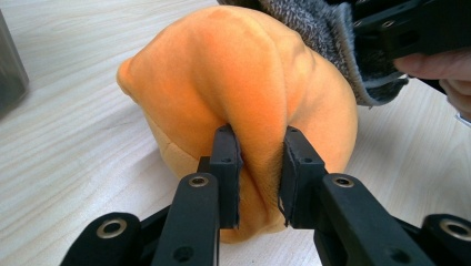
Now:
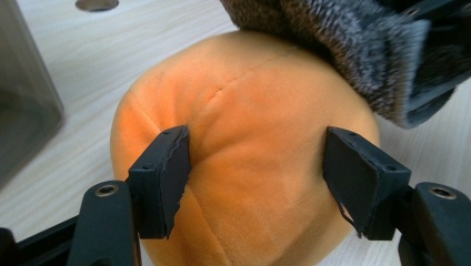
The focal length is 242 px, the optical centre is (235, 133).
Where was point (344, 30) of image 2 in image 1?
moved
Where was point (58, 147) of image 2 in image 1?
[18, 119]
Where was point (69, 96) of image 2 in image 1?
[36, 70]
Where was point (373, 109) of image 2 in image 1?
moved
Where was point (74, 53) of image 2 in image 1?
[47, 28]
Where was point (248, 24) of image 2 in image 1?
moved
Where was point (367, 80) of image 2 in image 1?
moved
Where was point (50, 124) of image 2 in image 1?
[12, 95]
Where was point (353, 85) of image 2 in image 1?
moved
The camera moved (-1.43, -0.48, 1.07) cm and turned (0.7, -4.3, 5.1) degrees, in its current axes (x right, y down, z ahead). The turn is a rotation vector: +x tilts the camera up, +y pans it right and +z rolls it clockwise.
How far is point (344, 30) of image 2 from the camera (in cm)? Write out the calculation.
Same point in image 1: it moved, so can't triangulate
Estimated depth: about 10.0 cm
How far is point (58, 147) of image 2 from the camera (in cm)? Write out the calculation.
Same point in image 1: (18, 119)
Lens distortion: small
With the camera's turn undone = (18, 119) rotated by (-0.7, 4.3, -5.1) degrees = (49, 140)
Disparity in x = 49 - 58 = -9 px, too small to triangulate
Estimated depth: about 16.3 cm
